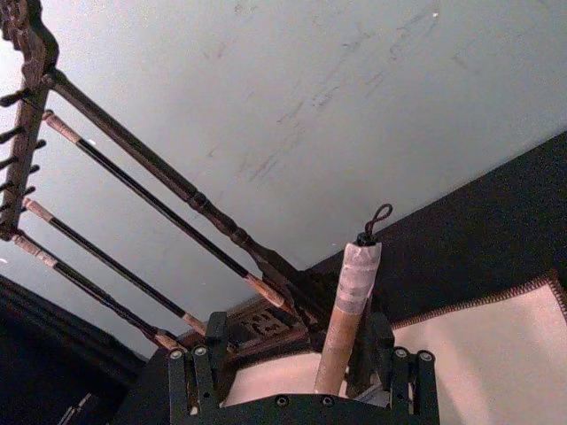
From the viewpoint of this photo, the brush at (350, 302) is 6 in away.
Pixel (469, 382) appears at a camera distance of 9 in.
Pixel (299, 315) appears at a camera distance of 11 in.
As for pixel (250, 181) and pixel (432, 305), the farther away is pixel (250, 181).
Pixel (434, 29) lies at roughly 12 in from the camera.
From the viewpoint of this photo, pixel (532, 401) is 8 in away.
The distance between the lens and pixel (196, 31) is 14 in.
